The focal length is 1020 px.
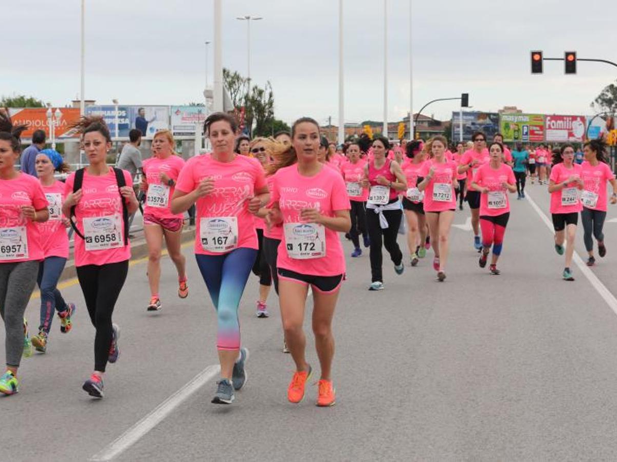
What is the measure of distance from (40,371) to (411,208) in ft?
27.5

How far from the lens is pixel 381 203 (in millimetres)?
12499

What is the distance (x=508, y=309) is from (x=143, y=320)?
3.78 metres

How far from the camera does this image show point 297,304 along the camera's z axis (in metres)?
6.28

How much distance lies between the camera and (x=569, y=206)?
1353cm

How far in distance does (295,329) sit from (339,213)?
0.77m

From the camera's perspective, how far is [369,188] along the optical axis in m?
12.5

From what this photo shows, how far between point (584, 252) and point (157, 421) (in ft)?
39.9

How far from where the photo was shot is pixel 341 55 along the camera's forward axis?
1690 inches

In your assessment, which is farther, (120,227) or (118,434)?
(120,227)

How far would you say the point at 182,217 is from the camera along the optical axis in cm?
1126

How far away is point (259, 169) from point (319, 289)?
1.01m

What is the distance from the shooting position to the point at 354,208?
1646 cm

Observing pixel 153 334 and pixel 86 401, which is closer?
pixel 86 401

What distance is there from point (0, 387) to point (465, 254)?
431 inches

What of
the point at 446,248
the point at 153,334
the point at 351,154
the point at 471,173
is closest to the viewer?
the point at 153,334

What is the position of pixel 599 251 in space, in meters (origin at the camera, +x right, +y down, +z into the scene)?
(4.23, 0.30, 14.81)

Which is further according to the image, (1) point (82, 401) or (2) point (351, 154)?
(2) point (351, 154)

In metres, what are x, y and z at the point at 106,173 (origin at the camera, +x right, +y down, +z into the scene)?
(-1.41, -0.40, 7.08)

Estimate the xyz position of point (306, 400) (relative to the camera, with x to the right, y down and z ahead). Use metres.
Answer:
(-0.01, 1.10, 6.61)

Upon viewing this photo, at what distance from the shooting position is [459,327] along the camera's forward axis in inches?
373

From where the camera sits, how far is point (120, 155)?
43.0ft

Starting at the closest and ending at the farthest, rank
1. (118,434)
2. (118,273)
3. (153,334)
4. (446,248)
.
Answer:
(118,434) < (118,273) < (153,334) < (446,248)
